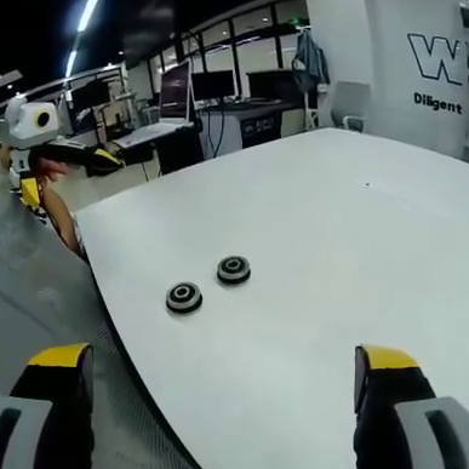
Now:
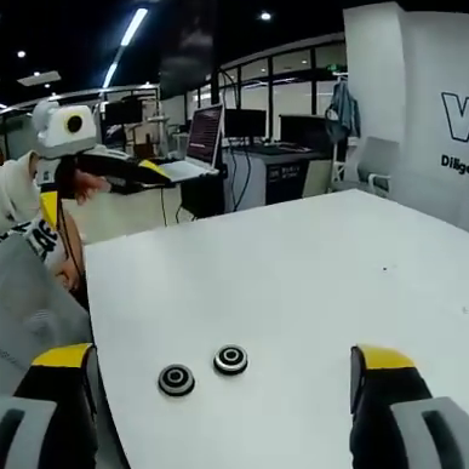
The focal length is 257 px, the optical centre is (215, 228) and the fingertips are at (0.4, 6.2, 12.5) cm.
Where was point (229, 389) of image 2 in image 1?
[236, 299]
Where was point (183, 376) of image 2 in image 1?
[189, 290]
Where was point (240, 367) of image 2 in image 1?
[243, 275]
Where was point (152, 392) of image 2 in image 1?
[159, 312]
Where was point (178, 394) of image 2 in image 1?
[186, 309]
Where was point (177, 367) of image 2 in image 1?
[183, 284]
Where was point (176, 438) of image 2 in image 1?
[191, 353]
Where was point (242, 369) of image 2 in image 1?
[246, 276]
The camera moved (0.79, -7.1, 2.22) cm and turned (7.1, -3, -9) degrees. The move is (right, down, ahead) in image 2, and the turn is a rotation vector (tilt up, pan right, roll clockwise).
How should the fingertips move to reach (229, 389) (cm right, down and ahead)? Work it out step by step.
Same point in image 1: (236, 299)
Lens distortion: too large to triangulate
Depth by eye ≈ 27.1 cm
Right of the camera ≈ 1.7 cm
Down from the camera ≈ 19.7 cm
From the fingertips = (right, down, depth) − fingertips = (1.7, 19.7, 27.1) − (0.4, 6.2, 12.5) = (1.3, 13.5, 14.6) cm
Would closing now pinch that exact spot? no
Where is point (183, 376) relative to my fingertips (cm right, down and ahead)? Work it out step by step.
Same point in image 1: (189, 290)
Lens distortion: too large to triangulate
Depth by eye ≈ 27.3 cm
Right of the camera ≈ -3.9 cm
Down from the camera ≈ 17.9 cm
From the fingertips = (right, down, depth) − fingertips = (-3.9, 17.9, 27.3) − (0.4, 6.2, 12.5) = (-4.3, 11.7, 14.8) cm
Would closing now pinch that exact spot? no
